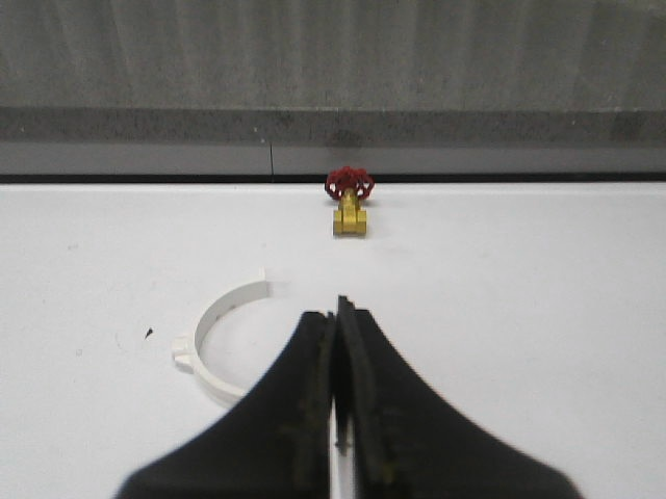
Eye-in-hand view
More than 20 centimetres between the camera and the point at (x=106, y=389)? Yes.
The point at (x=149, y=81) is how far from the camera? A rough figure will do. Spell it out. Fifty-eight centimetres.
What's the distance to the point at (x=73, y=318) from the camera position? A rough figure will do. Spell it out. Forty-two centimetres.
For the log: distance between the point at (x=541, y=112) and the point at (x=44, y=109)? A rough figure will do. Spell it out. Fifty-two centimetres.
